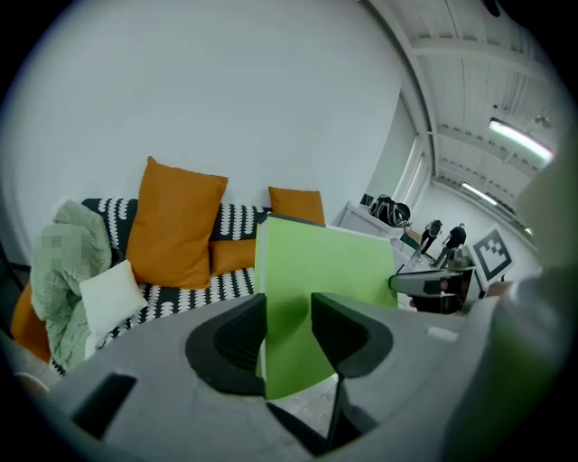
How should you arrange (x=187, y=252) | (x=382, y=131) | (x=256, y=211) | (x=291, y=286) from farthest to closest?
1. (x=382, y=131)
2. (x=256, y=211)
3. (x=187, y=252)
4. (x=291, y=286)

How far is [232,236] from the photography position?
716 mm

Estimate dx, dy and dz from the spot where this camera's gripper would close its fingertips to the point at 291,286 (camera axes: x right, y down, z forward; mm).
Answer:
(-7, -3, 2)

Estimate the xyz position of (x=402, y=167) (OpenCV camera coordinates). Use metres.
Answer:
(2.145, -1.166, 2.017)

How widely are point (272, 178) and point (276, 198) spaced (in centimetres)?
13.2

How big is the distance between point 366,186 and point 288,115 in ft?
3.614

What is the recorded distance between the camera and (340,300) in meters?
0.090

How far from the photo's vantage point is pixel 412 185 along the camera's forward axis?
2459mm

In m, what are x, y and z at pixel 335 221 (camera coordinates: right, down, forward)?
(0.464, -0.069, 1.334)

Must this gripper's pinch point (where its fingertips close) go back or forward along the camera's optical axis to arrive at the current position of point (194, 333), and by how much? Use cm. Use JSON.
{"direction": "back", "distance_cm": 6.5}

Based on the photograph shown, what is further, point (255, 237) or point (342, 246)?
point (255, 237)

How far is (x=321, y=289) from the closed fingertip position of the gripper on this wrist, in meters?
0.026

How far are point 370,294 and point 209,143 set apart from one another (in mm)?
795

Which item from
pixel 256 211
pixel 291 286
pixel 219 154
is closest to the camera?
pixel 291 286

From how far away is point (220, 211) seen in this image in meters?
0.660

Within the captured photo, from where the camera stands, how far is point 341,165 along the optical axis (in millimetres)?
1006

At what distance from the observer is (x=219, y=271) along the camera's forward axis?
0.592 meters

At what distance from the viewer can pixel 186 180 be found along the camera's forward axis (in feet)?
1.509

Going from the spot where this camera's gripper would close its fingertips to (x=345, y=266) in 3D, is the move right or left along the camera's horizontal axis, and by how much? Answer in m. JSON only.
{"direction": "right", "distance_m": 0.053}

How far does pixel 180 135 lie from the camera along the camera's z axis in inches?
17.66

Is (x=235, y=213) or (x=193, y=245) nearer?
(x=193, y=245)

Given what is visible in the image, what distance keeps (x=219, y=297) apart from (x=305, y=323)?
551 millimetres

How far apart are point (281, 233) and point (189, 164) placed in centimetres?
70.5

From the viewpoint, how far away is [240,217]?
0.725 metres

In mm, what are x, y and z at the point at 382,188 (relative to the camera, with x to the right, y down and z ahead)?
(1514, -659, 1918)

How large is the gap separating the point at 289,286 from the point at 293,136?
33.18 inches

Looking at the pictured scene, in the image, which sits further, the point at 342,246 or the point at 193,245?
the point at 193,245
